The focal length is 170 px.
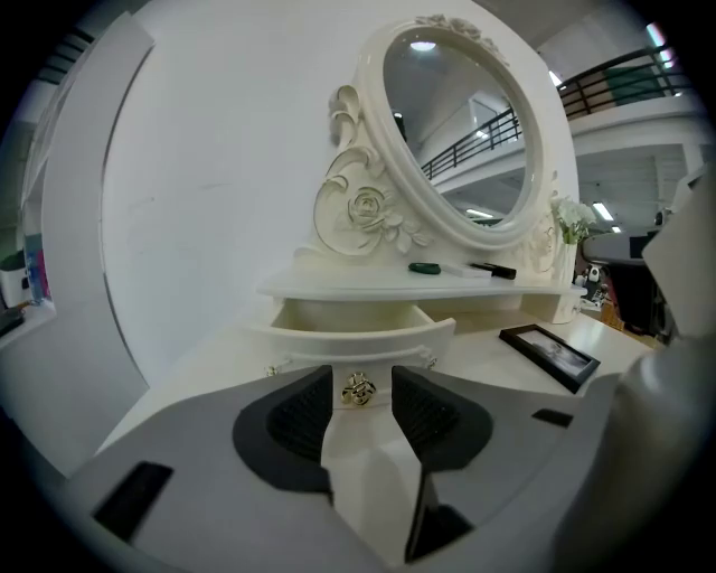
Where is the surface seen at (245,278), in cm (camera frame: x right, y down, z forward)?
(-22.1, -1.3, 29.2)

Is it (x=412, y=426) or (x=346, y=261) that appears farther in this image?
(x=346, y=261)

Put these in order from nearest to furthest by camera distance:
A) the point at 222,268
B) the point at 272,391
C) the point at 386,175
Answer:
the point at 272,391 < the point at 386,175 < the point at 222,268

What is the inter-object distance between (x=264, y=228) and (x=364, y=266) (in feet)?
0.624

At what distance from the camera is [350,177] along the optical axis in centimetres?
24.5

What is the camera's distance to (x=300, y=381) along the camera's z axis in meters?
0.075

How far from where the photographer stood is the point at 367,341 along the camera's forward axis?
4.28 inches

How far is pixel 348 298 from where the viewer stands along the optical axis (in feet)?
0.510

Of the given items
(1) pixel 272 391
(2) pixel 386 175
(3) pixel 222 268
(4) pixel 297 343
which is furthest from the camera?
(3) pixel 222 268

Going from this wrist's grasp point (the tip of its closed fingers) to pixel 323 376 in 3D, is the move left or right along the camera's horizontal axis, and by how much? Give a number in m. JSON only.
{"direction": "left", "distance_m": 0.028}

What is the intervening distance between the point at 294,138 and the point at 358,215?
0.617ft

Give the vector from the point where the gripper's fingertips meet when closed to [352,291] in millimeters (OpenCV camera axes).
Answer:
(-14, -47, 47)

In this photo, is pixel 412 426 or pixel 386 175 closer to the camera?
pixel 412 426

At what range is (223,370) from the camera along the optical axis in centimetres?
14.7

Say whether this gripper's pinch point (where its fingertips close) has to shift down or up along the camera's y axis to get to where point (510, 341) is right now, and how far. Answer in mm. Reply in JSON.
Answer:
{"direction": "down", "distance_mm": 37}

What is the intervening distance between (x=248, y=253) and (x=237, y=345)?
170 millimetres

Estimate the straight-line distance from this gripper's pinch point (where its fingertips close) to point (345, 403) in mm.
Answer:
45

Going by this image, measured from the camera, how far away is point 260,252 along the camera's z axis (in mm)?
280

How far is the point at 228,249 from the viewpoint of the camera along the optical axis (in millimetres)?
276

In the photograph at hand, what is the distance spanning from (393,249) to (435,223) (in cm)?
8.9

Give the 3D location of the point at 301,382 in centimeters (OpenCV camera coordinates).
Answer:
(-2.8, 4.7, 7.3)

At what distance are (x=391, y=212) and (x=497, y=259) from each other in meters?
0.270

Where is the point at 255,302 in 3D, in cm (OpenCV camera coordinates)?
(-20.6, 3.5, 30.4)

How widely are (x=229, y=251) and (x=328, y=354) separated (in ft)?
1.006

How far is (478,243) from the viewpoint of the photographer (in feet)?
0.946

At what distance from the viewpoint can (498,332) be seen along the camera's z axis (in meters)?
0.246
